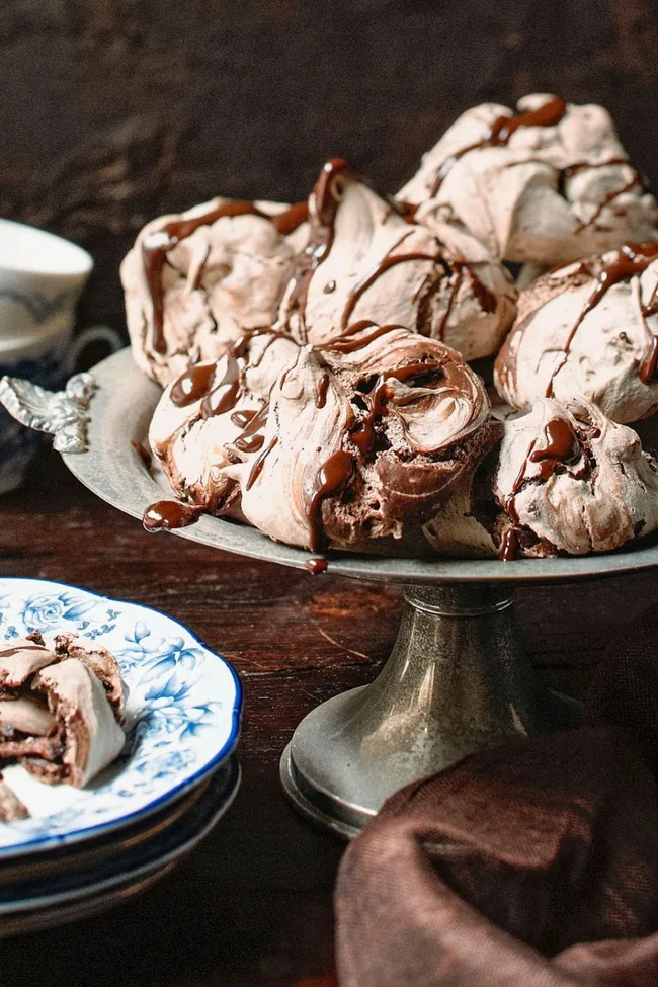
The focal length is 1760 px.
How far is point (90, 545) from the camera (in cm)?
80.3
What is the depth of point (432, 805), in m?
0.518
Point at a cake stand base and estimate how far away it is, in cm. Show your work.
Position in the image: (421, 707)
Edges: (294, 802), (516, 636)
Apparent size = sqrt((516 - 294)^2 + (802 - 636)^2) = 277 px
Real size: about 9.4 cm
Depth = focal length * real size / apparent size = 1760 * 9.4 / 277 = 59.7 cm
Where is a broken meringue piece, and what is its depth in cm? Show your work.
Position in the image: (330, 437)
Edges: (160, 459), (488, 416)
Apparent size = sqrt((488 - 160)^2 + (459 - 416)^2) = 331 px
Real size: about 10.0 cm
Depth = focal length * real size / apparent size = 1760 * 10.0 / 331 = 53.2 cm
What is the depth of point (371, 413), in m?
0.532
